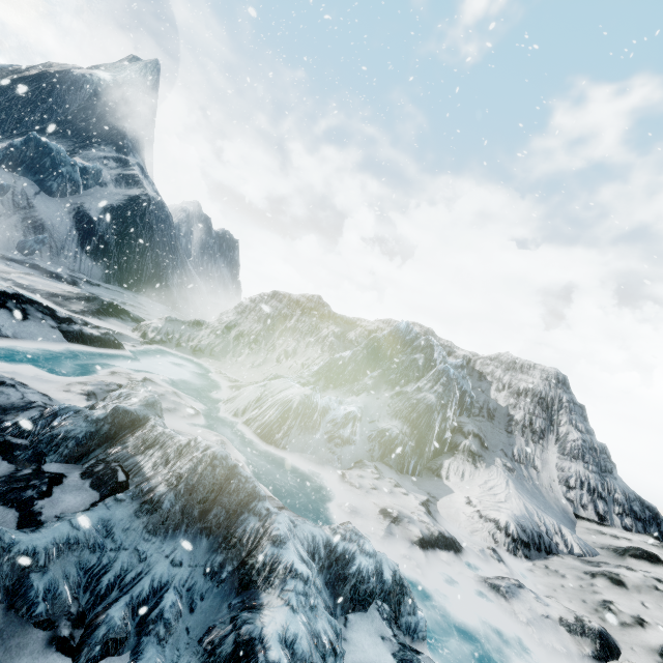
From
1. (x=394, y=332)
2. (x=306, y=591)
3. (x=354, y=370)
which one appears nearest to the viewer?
(x=306, y=591)

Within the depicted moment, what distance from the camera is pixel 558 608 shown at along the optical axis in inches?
220

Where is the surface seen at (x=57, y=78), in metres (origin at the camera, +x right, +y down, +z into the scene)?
(-34.64, -32.02, 41.91)

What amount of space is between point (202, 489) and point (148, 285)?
34116mm

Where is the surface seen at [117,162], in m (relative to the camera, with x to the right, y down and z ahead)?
(-25.29, -20.02, 39.19)

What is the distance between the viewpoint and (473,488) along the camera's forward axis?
9602 mm

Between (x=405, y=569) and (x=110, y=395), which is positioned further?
(x=405, y=569)

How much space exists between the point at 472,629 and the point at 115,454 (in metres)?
5.46

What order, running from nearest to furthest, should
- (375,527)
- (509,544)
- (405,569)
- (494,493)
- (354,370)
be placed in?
(405,569) < (375,527) < (509,544) < (494,493) < (354,370)

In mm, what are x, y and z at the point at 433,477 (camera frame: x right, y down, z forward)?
(3093, 4411, 10047)

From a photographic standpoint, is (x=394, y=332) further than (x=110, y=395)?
Yes

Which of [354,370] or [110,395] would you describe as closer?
[110,395]

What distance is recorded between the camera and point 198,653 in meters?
2.61

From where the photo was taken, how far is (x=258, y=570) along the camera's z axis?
3150 millimetres

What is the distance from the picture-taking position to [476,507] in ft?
28.3

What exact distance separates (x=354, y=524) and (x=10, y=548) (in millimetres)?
4950

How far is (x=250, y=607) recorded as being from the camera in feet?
9.55

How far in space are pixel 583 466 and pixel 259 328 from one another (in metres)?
14.7

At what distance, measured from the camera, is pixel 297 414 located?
28.1 feet

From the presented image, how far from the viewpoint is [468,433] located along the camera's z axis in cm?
1148

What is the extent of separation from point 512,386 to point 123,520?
15.2 metres

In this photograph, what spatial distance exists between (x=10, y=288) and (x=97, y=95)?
5280 cm

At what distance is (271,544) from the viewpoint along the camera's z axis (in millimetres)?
3330
